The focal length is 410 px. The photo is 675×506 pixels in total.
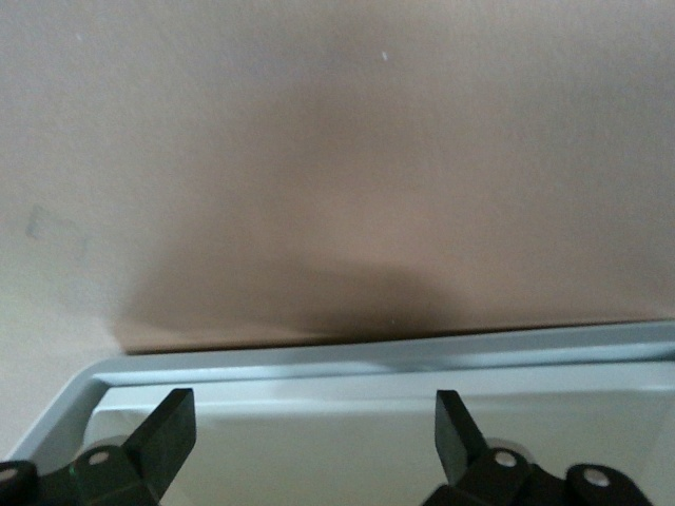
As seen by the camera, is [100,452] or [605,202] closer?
[100,452]

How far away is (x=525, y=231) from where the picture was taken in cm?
14.7

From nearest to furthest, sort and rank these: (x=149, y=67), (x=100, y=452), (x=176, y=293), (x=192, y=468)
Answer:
1. (x=100, y=452)
2. (x=149, y=67)
3. (x=176, y=293)
4. (x=192, y=468)

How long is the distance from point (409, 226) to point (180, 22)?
0.10 metres

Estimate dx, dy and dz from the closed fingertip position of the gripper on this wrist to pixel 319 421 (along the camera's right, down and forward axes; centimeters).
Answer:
(0.1, 1.1, 1.9)

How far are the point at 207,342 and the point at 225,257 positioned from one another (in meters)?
0.06

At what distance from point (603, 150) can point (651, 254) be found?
0.05 meters

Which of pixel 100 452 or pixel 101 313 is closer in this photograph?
pixel 100 452

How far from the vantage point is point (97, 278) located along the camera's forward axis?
0.19 m

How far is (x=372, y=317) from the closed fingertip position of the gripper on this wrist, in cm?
4.6

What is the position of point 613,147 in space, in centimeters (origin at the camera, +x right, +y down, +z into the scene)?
(8.5, -3.4, 12.6)

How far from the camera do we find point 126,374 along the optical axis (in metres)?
0.20

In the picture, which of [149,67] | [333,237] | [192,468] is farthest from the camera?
[192,468]

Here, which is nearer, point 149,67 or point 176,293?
point 149,67

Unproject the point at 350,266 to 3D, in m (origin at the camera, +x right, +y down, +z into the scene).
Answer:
(0.004, 0.003, 0.165)

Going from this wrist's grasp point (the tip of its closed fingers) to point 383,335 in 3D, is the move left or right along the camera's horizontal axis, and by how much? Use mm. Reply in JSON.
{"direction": "right", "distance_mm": 30}

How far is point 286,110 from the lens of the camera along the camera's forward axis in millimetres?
132

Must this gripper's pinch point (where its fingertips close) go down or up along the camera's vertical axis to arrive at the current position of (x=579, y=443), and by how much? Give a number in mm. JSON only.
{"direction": "down", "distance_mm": 19}

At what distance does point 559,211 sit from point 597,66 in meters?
0.05

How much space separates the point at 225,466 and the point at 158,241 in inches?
5.12

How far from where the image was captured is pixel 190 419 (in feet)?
0.48

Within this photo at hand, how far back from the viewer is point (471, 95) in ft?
0.40

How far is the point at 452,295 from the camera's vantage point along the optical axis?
0.550ft

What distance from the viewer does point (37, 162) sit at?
155 mm

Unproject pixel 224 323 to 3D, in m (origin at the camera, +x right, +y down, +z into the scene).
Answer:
(-0.055, 0.031, 0.194)

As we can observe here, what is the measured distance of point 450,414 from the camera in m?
0.13

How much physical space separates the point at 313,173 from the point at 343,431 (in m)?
0.12
